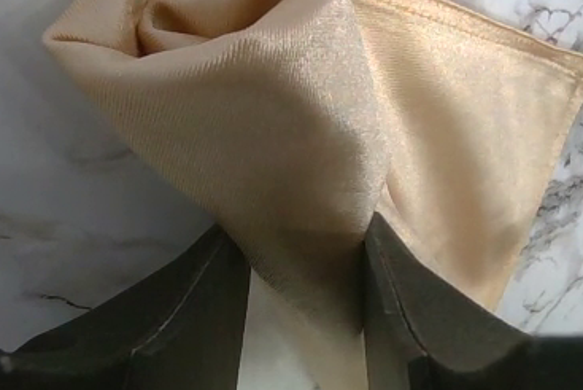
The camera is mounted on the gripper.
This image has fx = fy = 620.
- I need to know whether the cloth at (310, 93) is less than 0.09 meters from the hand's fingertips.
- yes
